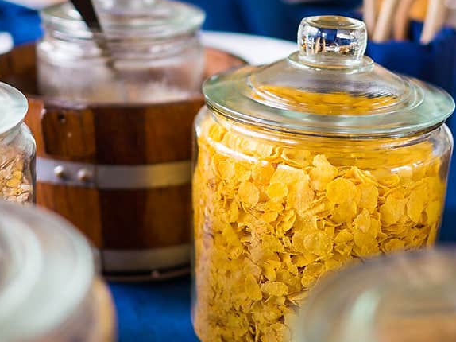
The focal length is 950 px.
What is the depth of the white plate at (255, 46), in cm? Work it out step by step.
Edges: (202, 37), (296, 47)
Actual size ≈ 11.2 cm
Size in the image = √((296 − 202)² + (47 − 37)²) = 95 px
Depth = focal length × actual size ÷ size in the image = 950 × 11.2 ÷ 95 = 112.0 cm
